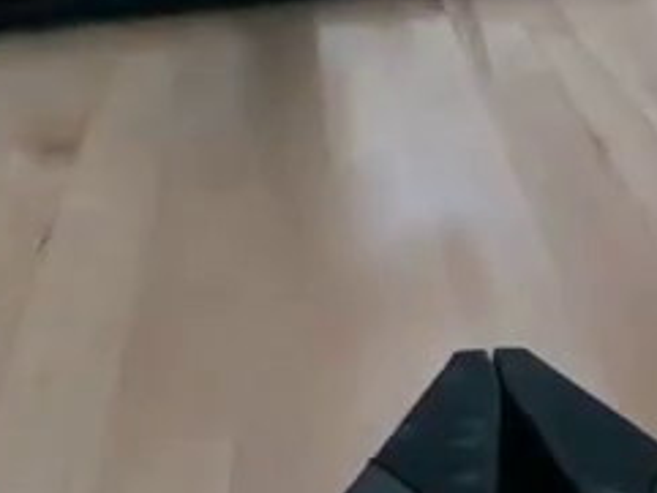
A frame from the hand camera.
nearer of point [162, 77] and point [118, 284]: Point [118, 284].
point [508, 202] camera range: 16.8 in.
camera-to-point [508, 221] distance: 16.3 in.
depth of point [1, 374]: 14.6 in.
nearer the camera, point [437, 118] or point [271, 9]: Point [437, 118].
